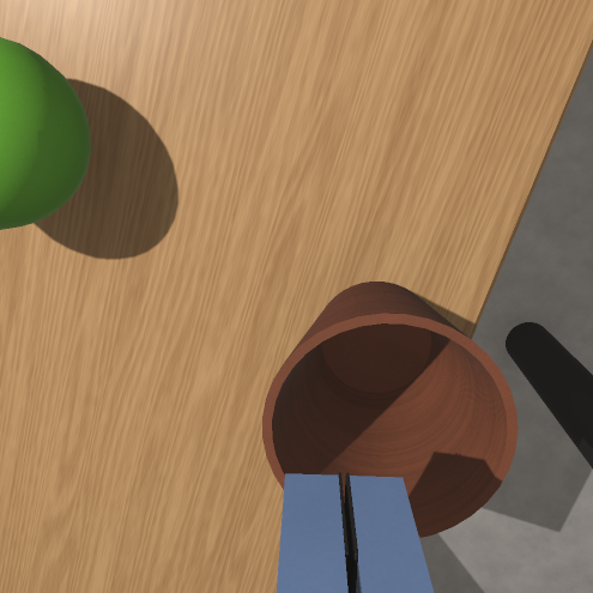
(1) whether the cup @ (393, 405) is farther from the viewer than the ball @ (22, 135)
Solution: yep
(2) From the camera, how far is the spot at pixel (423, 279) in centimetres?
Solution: 22.9 cm
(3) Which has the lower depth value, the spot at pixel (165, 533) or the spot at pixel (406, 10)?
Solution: the spot at pixel (406, 10)
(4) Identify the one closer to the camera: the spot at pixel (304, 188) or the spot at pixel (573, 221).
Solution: the spot at pixel (304, 188)
